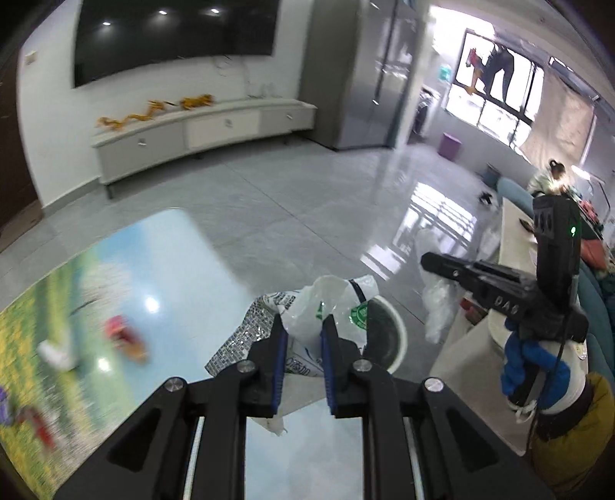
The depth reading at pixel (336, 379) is seven centimetres.
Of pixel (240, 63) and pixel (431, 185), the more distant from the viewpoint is pixel (431, 185).
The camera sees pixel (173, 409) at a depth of five centimetres.
